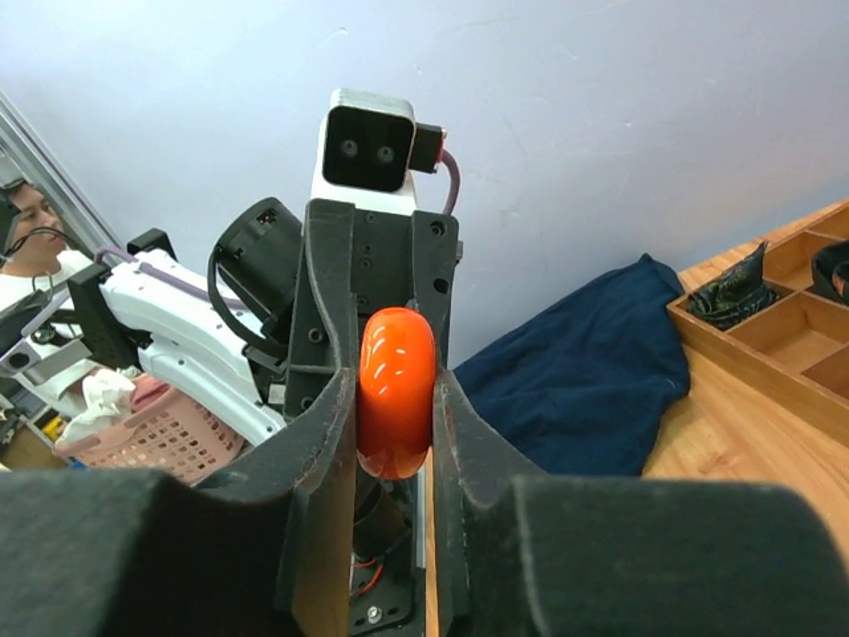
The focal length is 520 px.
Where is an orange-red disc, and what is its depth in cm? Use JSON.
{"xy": [399, 345], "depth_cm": 13.3}
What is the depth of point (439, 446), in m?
0.096
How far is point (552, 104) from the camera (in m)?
0.649
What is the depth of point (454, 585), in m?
0.062
